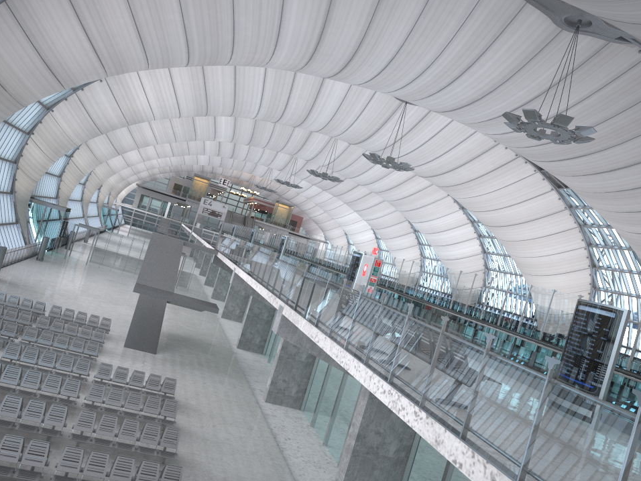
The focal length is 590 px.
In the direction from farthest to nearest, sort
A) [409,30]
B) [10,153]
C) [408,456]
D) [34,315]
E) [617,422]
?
[10,153] → [409,30] → [34,315] → [408,456] → [617,422]

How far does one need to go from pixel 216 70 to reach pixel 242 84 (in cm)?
229

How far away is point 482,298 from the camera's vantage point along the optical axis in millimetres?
17736

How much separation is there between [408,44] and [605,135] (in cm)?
1234

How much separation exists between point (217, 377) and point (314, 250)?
13779 millimetres

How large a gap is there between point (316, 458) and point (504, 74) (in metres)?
20.9

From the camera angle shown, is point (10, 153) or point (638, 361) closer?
point (638, 361)

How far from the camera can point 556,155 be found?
35986mm

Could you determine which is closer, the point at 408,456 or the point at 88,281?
the point at 408,456

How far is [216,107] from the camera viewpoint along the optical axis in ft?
155

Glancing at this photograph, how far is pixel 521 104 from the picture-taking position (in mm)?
31930

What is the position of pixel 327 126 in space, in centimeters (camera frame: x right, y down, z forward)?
(59, -955, 4990)

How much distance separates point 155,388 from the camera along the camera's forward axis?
1990cm

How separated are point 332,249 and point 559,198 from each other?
2476cm

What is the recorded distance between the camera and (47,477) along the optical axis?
13.0 metres

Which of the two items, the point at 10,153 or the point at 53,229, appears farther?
the point at 53,229

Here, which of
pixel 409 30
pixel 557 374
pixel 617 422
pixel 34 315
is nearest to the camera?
pixel 617 422

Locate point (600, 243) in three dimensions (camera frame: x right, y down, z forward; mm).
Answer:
(23547, 282, 49670)

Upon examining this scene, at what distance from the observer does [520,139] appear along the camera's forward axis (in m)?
36.2

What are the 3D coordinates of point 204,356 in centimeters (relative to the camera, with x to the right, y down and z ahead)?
(-565, 567, 2911)

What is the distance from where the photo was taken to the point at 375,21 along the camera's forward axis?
27491 millimetres

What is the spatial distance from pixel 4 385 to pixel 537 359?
56.1 ft

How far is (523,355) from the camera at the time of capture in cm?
518
